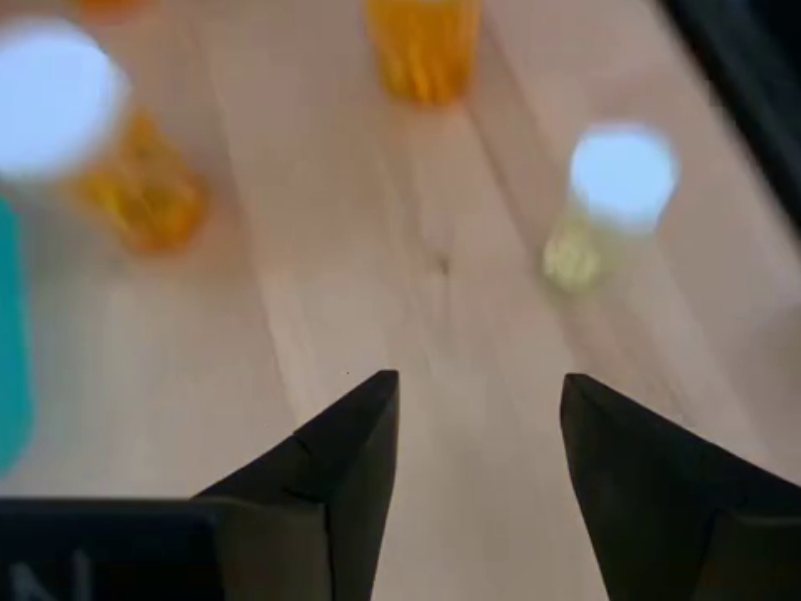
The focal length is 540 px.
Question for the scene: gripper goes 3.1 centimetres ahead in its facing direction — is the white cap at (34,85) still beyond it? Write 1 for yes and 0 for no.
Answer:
1
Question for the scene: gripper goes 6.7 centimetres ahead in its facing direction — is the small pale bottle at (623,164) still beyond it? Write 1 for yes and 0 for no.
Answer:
0
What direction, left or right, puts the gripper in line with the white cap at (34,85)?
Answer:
For alignment with the white cap at (34,85), the direction of travel is left.
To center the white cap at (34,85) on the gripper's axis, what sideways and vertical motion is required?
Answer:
To line the gripper up with the white cap at (34,85) in its own frame, it should move 11.9 centimetres to the left and 6.2 centimetres up.
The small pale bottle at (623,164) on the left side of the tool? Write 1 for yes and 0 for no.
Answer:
0
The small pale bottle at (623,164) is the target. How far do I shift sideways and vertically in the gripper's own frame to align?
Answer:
In the tool frame, pointing the fingers straight at the small pale bottle at (623,164) calls for a shift of 3.8 centimetres to the right and 4.3 centimetres up.
